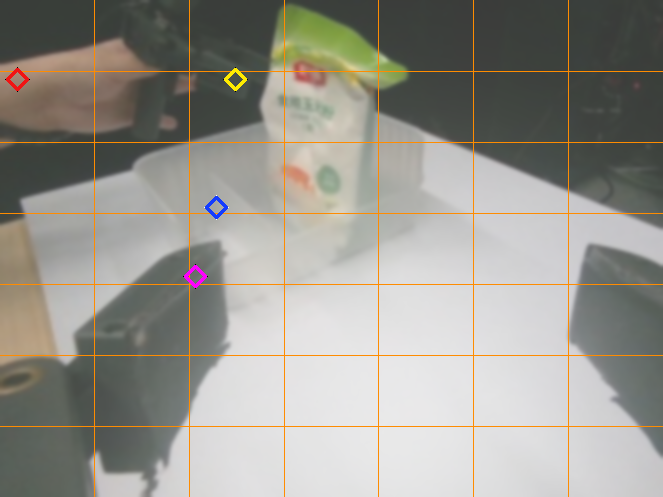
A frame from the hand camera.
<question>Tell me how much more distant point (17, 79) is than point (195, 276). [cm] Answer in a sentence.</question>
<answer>Subtracting the depth of point (195, 276) from that of point (17, 79) gives 29 centimeters.</answer>
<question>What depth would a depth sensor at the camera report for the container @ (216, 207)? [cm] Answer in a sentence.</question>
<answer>The container @ (216, 207) lies at roughly 46 centimeters from the camera.</answer>
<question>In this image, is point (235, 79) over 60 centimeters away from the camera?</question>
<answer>no</answer>
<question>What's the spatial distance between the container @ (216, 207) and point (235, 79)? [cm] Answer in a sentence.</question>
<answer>The distance separating the container @ (216, 207) and point (235, 79) is roughly 14 centimeters.</answer>
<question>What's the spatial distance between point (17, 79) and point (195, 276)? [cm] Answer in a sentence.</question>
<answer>The segment joining point (17, 79) and point (195, 276) has a length of 39 centimeters.</answer>
